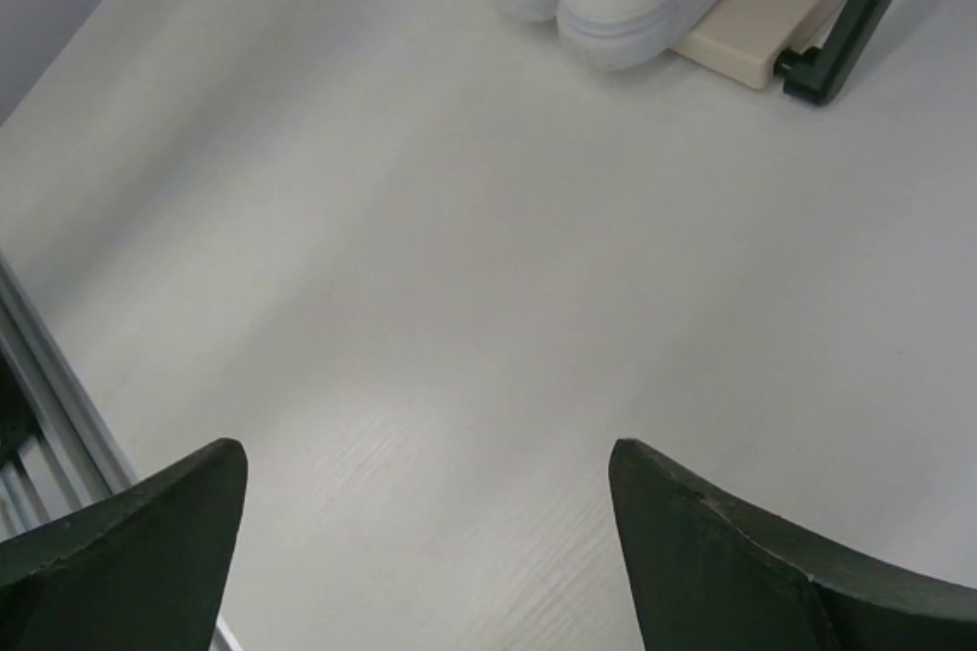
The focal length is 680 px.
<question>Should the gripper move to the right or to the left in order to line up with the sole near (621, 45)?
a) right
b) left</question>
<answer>a</answer>
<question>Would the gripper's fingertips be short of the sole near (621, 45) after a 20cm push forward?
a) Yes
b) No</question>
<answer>a</answer>
